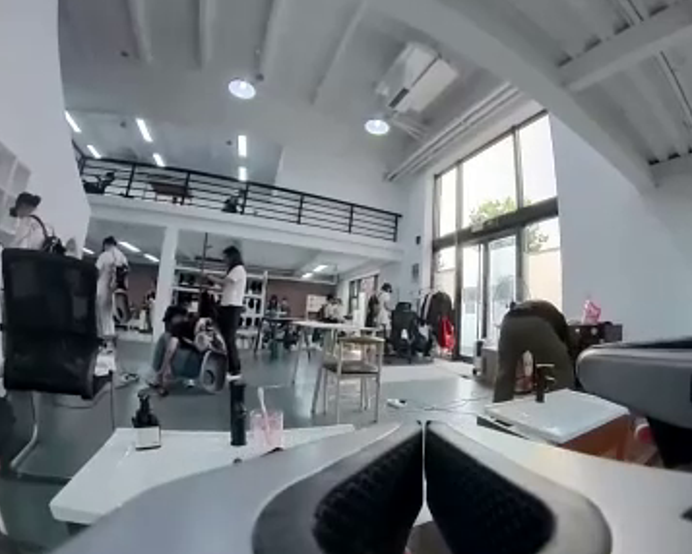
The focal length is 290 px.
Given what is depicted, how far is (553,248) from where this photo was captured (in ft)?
11.381

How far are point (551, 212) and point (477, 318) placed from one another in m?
2.255

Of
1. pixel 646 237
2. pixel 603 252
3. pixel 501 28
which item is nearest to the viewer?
pixel 501 28

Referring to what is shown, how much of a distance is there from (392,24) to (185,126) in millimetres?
4169

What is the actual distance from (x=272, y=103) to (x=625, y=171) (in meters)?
6.139

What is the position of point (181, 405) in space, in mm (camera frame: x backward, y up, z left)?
(-2368, -1082, 1454)

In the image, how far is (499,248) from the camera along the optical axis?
4554 millimetres

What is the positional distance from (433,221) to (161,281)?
5.570 meters

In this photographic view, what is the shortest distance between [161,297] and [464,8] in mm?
5827

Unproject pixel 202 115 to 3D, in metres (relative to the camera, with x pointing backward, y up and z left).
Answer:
(-5.240, 3.064, 2.890)

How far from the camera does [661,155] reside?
1786 mm

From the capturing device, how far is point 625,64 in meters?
1.002

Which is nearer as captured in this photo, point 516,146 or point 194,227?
point 516,146

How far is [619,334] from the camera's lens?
2.028m

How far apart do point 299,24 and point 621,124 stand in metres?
4.723

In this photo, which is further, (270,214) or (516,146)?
(270,214)

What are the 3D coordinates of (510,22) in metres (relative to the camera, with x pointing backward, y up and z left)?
(-1.206, 1.530, -0.871)

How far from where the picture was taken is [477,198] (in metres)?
5.097

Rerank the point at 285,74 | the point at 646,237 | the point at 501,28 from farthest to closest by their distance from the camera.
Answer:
the point at 285,74 → the point at 646,237 → the point at 501,28

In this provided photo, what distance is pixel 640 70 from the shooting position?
3.654 feet

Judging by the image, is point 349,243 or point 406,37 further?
point 349,243

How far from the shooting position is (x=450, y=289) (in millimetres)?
5518

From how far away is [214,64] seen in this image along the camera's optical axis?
489.6cm
